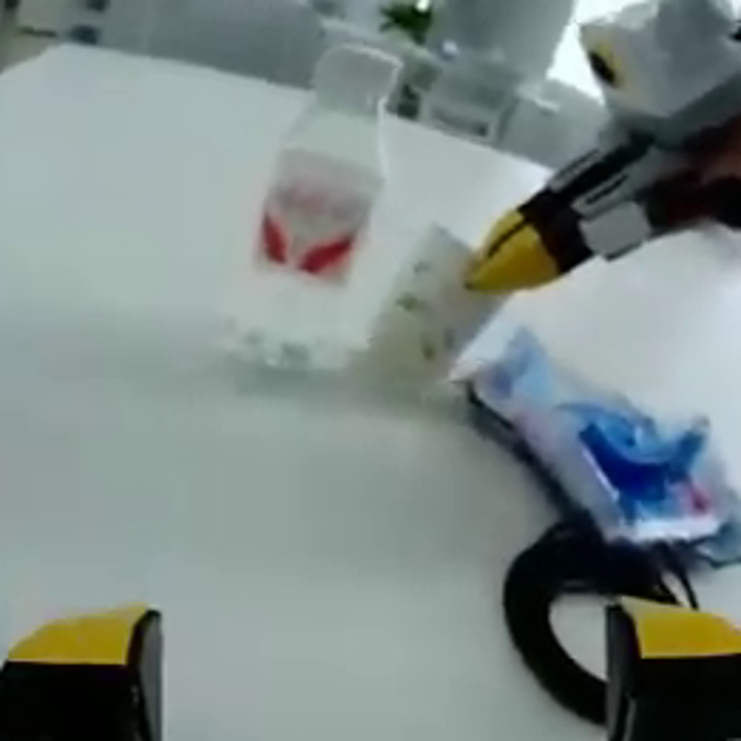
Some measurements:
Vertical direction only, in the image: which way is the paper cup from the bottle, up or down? down
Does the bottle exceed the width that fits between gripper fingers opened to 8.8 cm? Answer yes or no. No
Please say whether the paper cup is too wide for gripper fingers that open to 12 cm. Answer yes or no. No
